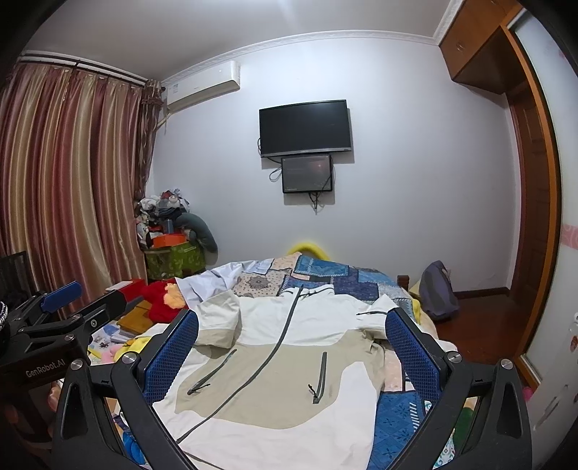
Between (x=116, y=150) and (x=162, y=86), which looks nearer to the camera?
(x=116, y=150)

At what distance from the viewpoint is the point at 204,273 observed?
1.162m

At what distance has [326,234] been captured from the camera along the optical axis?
1847mm

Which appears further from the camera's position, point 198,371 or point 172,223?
point 172,223

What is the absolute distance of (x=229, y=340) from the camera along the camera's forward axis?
24.37 inches

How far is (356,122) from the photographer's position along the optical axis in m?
1.589

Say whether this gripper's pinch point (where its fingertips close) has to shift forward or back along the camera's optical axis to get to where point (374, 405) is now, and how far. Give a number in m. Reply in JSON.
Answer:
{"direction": "forward", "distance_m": 0.153}

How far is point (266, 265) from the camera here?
1157 mm

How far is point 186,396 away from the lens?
41.6cm

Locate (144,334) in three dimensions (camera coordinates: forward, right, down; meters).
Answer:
(0.574, -0.488, 0.299)

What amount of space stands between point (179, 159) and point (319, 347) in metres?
2.274

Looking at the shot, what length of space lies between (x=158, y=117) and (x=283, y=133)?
161.4cm

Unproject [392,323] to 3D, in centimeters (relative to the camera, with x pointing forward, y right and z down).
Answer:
(10.2, 5.3, 4.1)

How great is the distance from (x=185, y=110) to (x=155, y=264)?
1.659 metres

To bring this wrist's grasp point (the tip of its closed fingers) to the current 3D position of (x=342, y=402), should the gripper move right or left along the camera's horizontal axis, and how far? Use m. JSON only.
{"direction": "right", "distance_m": 0.085}

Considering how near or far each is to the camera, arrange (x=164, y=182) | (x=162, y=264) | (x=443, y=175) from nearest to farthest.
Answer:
(x=443, y=175) < (x=162, y=264) < (x=164, y=182)

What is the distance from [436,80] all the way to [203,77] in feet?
7.384

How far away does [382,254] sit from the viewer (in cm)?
176.6

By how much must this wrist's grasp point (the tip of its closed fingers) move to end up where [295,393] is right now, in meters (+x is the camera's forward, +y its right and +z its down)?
(0.231, 0.007, 0.253)

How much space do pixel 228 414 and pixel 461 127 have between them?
2366 millimetres

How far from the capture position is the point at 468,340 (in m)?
1.095

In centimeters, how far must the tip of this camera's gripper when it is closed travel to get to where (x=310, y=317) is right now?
57.9

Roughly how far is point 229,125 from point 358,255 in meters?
1.670

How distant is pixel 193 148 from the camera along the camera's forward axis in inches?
77.44

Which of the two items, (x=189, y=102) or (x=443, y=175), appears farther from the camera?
(x=189, y=102)

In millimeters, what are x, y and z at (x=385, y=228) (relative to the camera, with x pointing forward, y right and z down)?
(1717, 777, -126)

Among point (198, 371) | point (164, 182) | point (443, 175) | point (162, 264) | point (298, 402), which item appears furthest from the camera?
point (164, 182)
